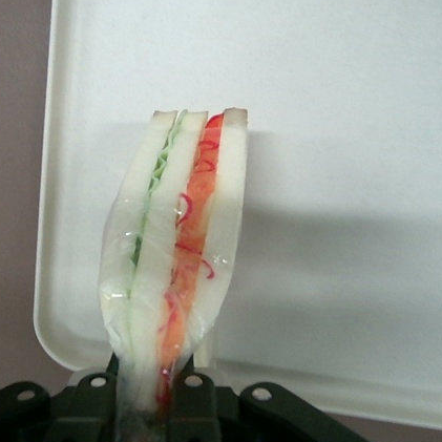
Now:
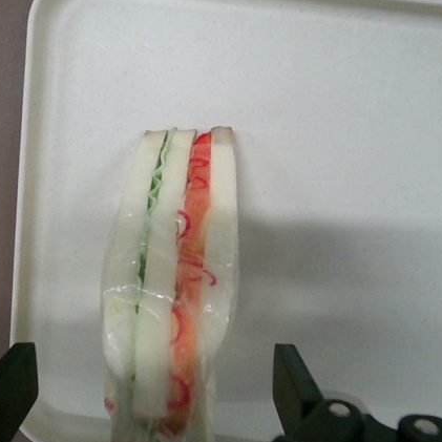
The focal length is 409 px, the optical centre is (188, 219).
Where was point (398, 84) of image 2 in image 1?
[399, 29]
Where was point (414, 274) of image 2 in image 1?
[409, 210]
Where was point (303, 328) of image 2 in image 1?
[306, 260]
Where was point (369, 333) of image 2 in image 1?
[365, 265]
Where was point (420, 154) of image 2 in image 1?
[418, 97]
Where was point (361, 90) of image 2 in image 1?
[364, 35]
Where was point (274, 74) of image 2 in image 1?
[283, 19]
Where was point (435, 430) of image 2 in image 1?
on the gripper
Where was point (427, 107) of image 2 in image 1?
[426, 52]
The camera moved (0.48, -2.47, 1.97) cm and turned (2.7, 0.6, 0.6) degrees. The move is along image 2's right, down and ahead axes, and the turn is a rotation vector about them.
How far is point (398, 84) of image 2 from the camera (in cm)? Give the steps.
In image 1: (399, 29)
Lens distortion: small
Without the rotation = (399, 29) rotated by (-2.7, -0.6, -0.6) degrees = (388, 51)
Disparity in y = 51 - 84 = -33 px
Pixels from centre = 51 - 219 = -168 px
Depth = (focal length * move down - pixels from centre * move ahead) / disparity = (409 * (-2.47) - (-168) * 1.97) / (-33) = (-1010.23 - (-330.96)) / (-33) = -679.27 / (-33) = 20.6 cm
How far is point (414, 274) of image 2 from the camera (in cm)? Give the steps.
In image 1: (409, 210)
Lens distortion: small
Without the rotation = (409, 210) rotated by (-2.7, -0.6, -0.6) degrees = (403, 227)
Disparity in y = 227 - 274 = -47 px
Pixels from centre = 227 - 219 = 8 px
Depth = (focal length * move down - pixels from centre * move ahead) / disparity = (409 * (-2.47) - 8 * 1.97) / (-47) = (-1010.23 - 15.76) / (-47) = -1025.99 / (-47) = 21.8 cm
